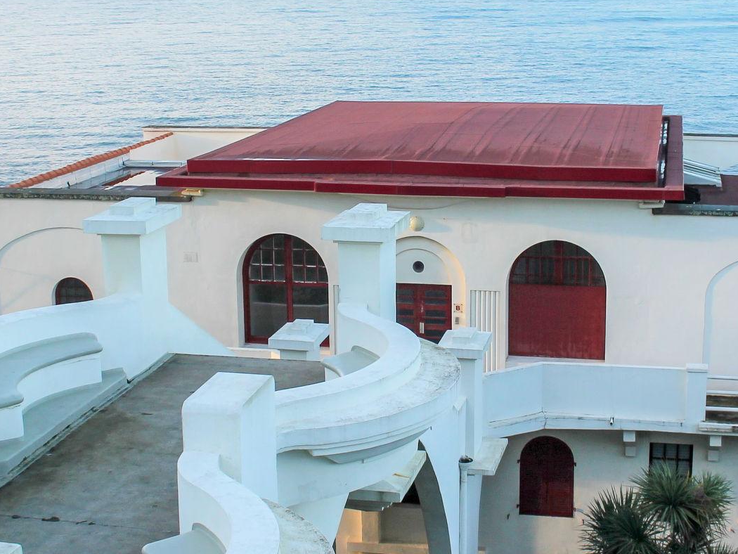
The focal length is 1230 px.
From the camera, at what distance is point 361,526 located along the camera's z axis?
2274 centimetres

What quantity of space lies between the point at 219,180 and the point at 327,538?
35.8 feet

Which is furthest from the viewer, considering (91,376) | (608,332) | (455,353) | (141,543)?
(608,332)

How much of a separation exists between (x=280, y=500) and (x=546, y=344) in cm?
1149

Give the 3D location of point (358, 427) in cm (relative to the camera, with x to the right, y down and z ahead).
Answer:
(-10, 136, 1115)

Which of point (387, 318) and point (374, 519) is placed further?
point (374, 519)

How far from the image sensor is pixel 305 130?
2579 centimetres

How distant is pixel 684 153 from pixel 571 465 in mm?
10859

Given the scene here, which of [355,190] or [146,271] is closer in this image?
[146,271]

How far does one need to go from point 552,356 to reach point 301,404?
37.1ft

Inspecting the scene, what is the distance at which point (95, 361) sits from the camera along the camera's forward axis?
13460mm

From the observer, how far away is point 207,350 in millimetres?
15505

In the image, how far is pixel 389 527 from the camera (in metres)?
22.6

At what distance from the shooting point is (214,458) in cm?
932

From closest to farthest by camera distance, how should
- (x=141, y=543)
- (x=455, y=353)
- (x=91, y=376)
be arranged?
(x=141, y=543)
(x=91, y=376)
(x=455, y=353)

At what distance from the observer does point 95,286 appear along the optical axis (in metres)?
23.3

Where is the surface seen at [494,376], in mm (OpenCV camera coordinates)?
(2065, 1635, 20285)

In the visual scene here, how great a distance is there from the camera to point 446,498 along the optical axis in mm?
17774

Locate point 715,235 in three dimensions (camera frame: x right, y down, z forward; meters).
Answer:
(5.84, -0.70, 20.65)

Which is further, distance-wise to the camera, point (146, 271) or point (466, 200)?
point (466, 200)

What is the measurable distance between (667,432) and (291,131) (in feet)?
32.2

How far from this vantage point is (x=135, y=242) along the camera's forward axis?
556 inches

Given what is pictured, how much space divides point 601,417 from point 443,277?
3.70 meters
